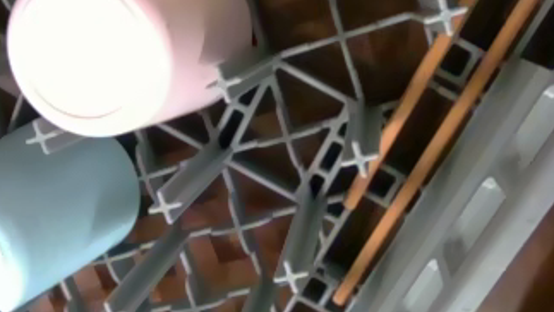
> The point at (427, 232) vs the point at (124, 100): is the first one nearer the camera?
no
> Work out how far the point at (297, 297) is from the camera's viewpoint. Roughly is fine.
approx. 292 mm
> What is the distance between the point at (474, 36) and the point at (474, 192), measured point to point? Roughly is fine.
approx. 78 mm
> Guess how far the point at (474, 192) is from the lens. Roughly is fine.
approx. 217 mm
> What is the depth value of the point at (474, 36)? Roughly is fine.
approx. 251 mm
